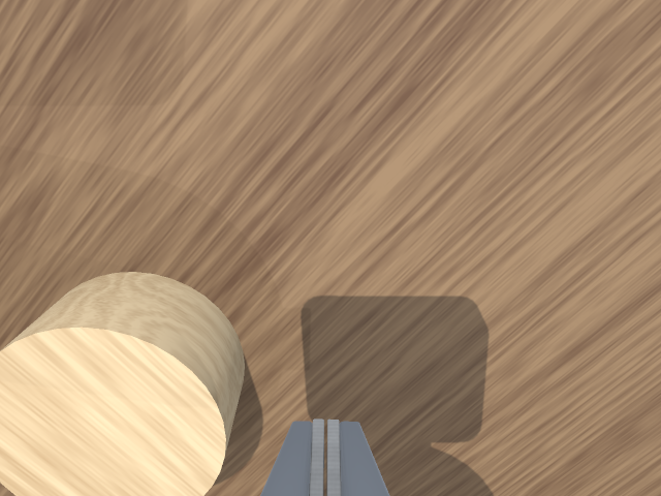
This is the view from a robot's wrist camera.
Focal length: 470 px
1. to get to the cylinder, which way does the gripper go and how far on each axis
0.046 m left, then 0.006 m up, then 0.010 m forward
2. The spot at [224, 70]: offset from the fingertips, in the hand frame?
0.023 m left, then 0.074 m up, then 0.035 m forward
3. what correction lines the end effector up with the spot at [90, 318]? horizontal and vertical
0.051 m left, then 0.022 m up
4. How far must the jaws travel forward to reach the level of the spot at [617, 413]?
0.044 m
